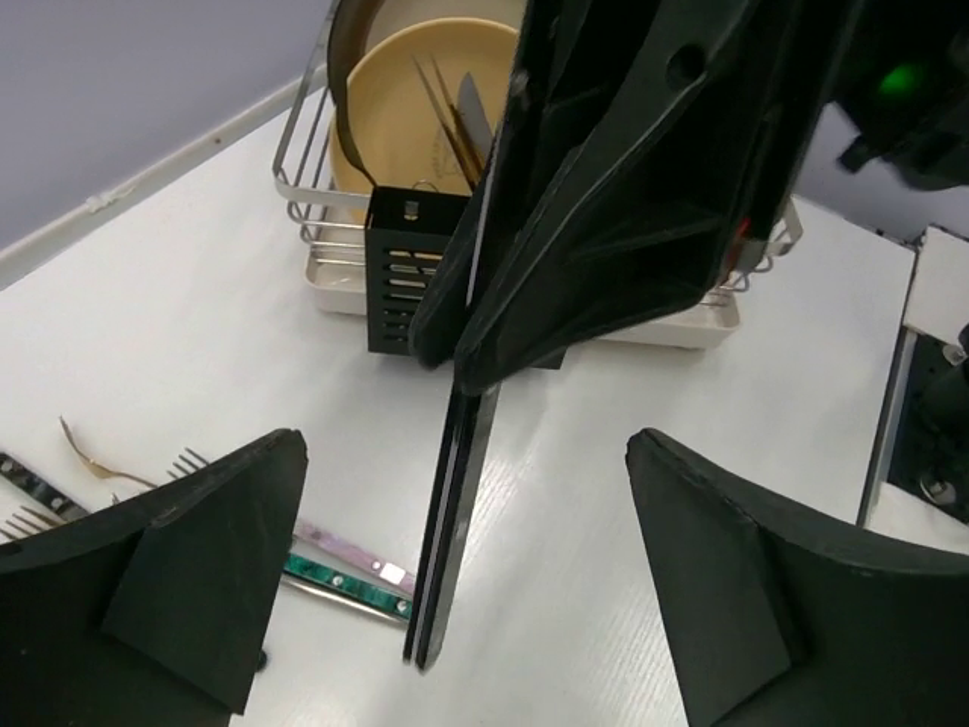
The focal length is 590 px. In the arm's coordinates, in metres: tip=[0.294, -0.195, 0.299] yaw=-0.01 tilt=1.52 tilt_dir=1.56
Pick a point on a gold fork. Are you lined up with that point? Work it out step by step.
Gold fork: pixel (93, 465)
Spot straight below the gripper: (465, 436)
Error right in the image ≈ -0.246 m
Error up in the image ≈ 0.118 m (as if seen from straight overhead; perspective puts the point's pixel below the landing spot)
Image right, in the arm's axes = (cos(yaw), sin(yaw)) = (cos(-0.01), sin(-0.01)) = (1.000, -0.010)
Image up, in the arm's axes = (-sin(yaw), cos(yaw)) = (0.010, 1.000)
Move = error right × image right + error up × image up = -0.246 × (1.000, -0.010) + 0.118 × (0.010, 1.000) = (-0.245, 0.120) m
New position = tip + move = (0.294, -0.195) + (-0.245, 0.120) = (0.049, -0.075) m
Length of the move = √((-0.245)² + 0.120²) = 0.273 m
Lined up (within 0.02 m)? 0.273 ≥ 0.02, so no
